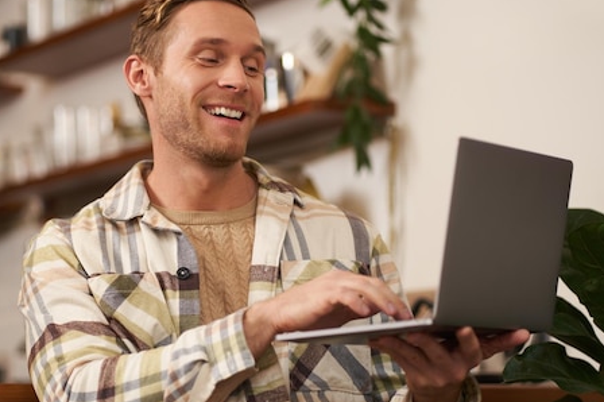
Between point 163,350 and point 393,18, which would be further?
point 393,18

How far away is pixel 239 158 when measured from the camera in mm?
2332

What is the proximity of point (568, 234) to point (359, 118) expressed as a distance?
1.29 m

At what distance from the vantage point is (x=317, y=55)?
3.73 metres

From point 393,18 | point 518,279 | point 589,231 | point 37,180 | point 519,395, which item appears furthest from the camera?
point 37,180

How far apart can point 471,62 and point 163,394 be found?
5.71 feet

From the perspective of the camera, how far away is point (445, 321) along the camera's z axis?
1.75m

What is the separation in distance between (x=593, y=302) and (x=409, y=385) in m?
0.41

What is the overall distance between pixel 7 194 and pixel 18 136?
41 cm

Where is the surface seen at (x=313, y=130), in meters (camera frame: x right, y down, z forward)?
(0.03, -0.20, 3.84)

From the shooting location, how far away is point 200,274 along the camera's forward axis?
7.35 feet

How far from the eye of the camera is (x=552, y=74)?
10.6 feet

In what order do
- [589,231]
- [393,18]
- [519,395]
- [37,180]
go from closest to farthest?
[589,231] < [519,395] < [393,18] < [37,180]

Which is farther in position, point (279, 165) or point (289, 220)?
point (279, 165)

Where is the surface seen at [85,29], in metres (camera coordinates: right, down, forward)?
(-0.69, -0.55, 4.40)

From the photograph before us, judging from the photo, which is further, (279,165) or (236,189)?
(279,165)

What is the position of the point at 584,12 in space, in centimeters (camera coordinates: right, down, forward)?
(64, -43, 316)

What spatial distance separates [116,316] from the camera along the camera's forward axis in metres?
2.14

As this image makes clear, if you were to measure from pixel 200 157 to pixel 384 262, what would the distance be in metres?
0.37

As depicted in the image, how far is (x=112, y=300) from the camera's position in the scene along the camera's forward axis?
215 centimetres

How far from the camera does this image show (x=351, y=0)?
3.74 m

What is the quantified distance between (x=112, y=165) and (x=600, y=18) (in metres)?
1.69

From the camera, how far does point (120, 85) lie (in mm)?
4629
